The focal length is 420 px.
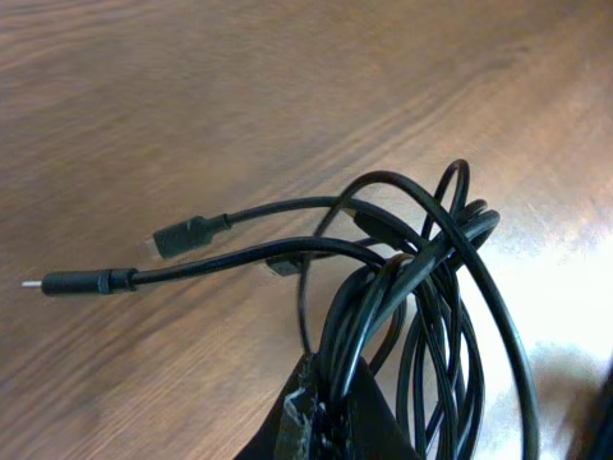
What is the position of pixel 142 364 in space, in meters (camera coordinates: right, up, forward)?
(-0.087, -0.072, 0.229)

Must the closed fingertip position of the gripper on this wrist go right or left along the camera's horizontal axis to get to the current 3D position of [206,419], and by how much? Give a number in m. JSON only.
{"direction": "left", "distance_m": 0.063}

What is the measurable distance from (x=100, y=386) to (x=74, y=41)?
194mm

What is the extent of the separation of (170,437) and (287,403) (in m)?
0.189

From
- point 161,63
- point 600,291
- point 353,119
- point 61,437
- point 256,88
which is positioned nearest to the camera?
point 61,437

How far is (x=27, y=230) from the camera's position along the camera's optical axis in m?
0.222

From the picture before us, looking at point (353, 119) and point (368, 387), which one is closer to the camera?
point (368, 387)

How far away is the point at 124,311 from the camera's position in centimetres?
23.1

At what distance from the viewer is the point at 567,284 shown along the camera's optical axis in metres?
0.387

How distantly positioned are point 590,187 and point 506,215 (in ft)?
0.501

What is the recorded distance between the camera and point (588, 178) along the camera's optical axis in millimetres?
439

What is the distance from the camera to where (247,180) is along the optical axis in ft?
0.902

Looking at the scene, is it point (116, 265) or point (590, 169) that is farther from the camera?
point (590, 169)

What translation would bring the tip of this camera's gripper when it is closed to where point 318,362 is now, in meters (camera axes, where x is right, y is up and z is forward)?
(-0.005, 0.007, -0.011)

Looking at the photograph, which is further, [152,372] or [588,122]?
[588,122]

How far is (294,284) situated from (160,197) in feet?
0.320

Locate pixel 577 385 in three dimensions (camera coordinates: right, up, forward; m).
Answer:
(0.253, -0.145, 0.363)

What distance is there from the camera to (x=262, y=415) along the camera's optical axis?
0.811 feet

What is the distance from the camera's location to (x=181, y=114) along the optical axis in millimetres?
267

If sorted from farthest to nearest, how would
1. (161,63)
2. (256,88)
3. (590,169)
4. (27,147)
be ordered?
1. (590,169)
2. (256,88)
3. (161,63)
4. (27,147)

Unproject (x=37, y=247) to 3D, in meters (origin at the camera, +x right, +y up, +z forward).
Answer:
(-0.136, -0.009, 0.222)

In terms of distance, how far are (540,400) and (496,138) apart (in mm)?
242

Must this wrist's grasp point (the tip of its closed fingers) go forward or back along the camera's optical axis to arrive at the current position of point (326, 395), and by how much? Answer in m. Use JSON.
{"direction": "back", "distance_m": 0.020}

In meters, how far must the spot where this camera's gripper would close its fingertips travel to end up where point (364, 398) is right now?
0.024

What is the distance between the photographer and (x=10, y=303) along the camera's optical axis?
21.3cm

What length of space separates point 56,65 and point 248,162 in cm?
11.8

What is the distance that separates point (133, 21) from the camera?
0.878ft
